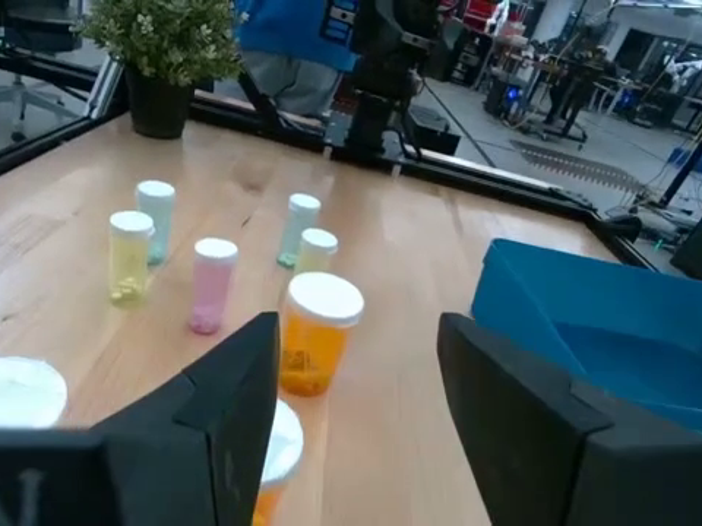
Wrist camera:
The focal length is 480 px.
Query: Approach-axis distance from fingertips to the amber bottle, please. [m]
Result: Roughly 0.143 m.
Query: How much left-right adjustment before the fingers are lined up with the amber bottle? [m]
Result: 0.006 m to the left.
